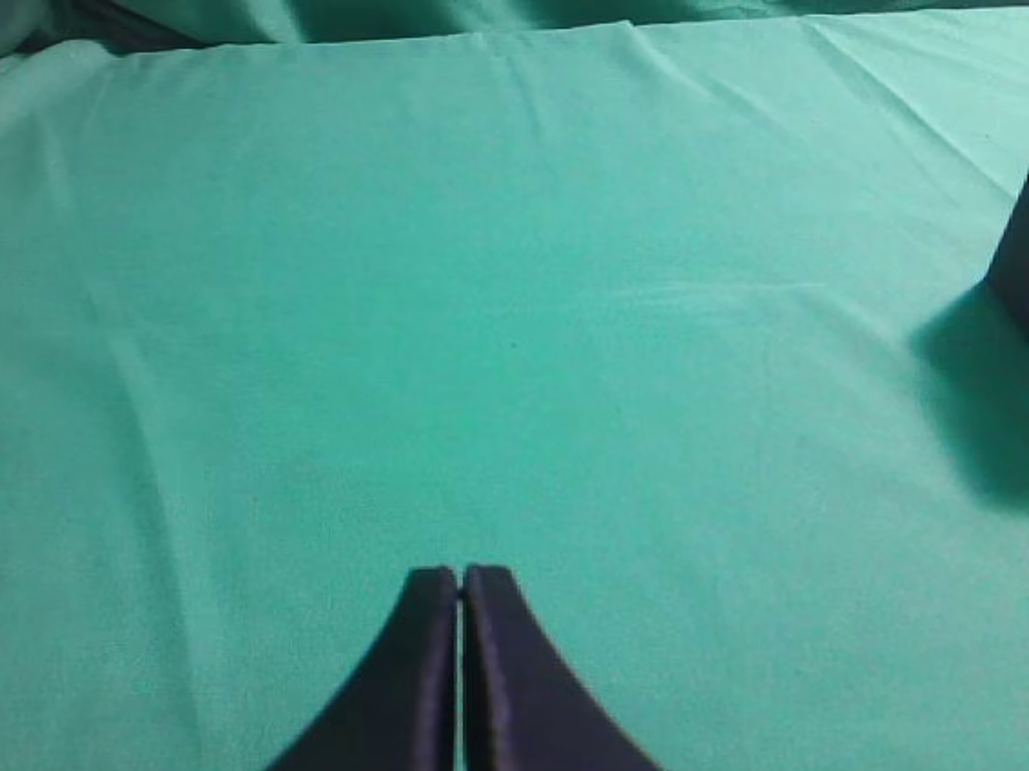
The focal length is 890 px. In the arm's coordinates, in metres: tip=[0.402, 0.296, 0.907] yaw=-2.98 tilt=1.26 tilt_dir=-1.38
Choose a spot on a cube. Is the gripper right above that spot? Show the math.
Cube: pixel (1013, 265)
Going straight down, the gripper lands: below the image
Error right in the image ≈ 0.216 m
Error up in the image ≈ 0.246 m
Image right, in the arm's axes = (cos(yaw), sin(yaw)) = (cos(-2.98), sin(-2.98)) = (-0.987, -0.161)
Image up, in the arm's axes = (-sin(yaw), cos(yaw)) = (0.161, -0.987)
Move = error right × image right + error up × image up = 0.216 × (-0.987, -0.161) + 0.246 × (0.161, -0.987) = (-0.174, -0.278) m
Target = tip + move = (0.402, 0.296) + (-0.174, -0.278) = (0.228, 0.018) m
Distance to move = √((-0.174)² + (-0.278)²) = 0.328 m
Lined up (within 0.02 m)? 0.328 ≥ 0.02, so no
